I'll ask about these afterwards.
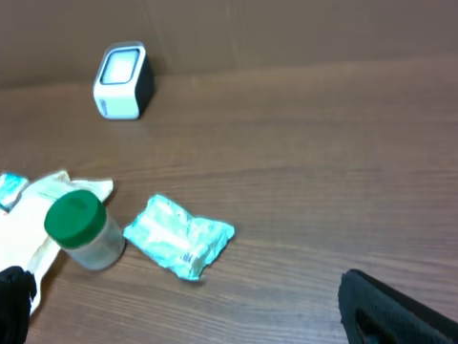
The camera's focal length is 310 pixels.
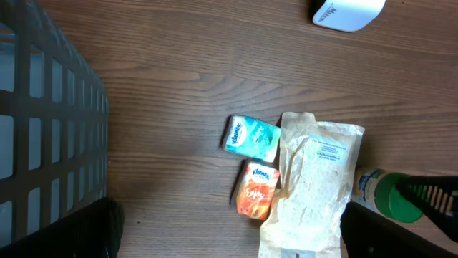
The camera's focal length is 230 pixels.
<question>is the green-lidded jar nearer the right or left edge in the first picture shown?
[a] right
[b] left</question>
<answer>[b] left</answer>
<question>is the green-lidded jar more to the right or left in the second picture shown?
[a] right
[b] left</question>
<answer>[a] right</answer>
